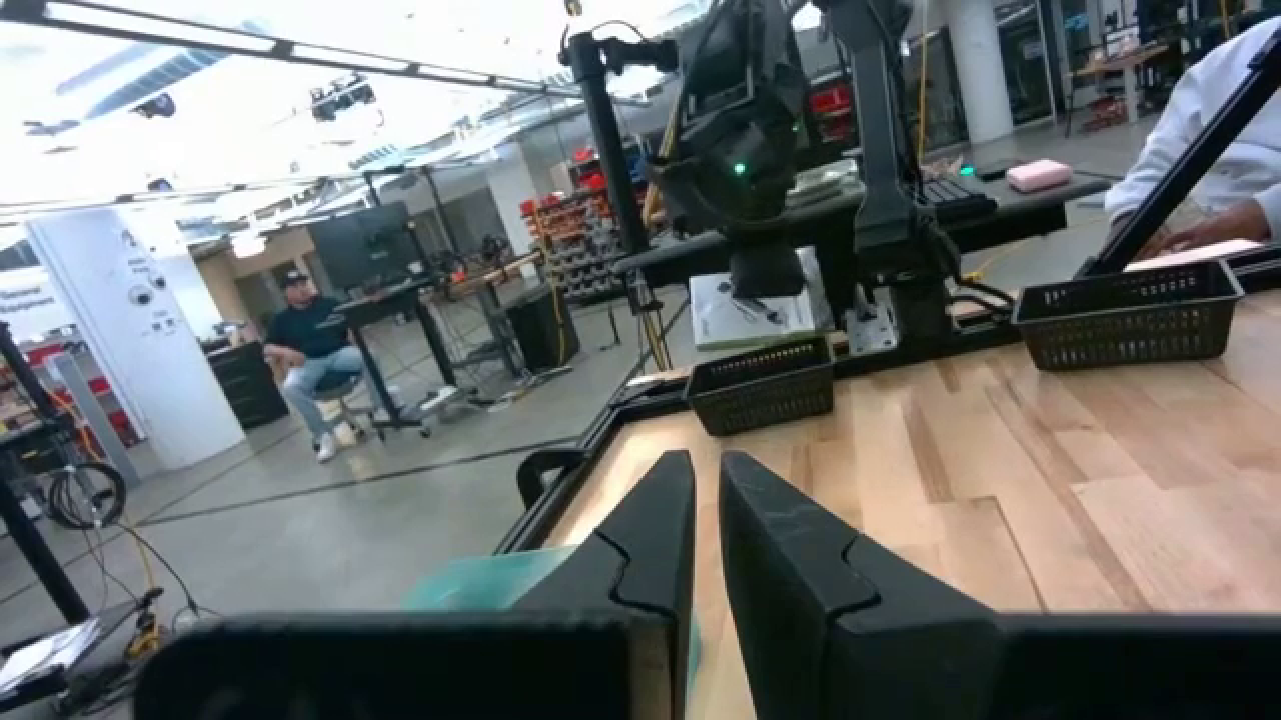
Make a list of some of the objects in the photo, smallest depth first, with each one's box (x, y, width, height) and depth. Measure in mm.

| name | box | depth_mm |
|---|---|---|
| teal plastic container | [404, 546, 297, 152] | 416 |
| standing desk | [544, 290, 737, 430] | 438 |
| black plastic basket | [1013, 260, 230, 110] | 499 |
| black plastic basket | [685, 338, 148, 98] | 632 |
| pink box | [1007, 160, 66, 32] | 1017 |
| standing desk | [0, 418, 90, 206] | 2719 |
| black computer monitor | [308, 202, 112, 88] | 3634 |
| standing desk | [334, 280, 122, 158] | 3720 |
| standing desk | [1065, 44, 104, 94] | 4210 |
| black drawer cabinet | [206, 342, 82, 88] | 5107 |

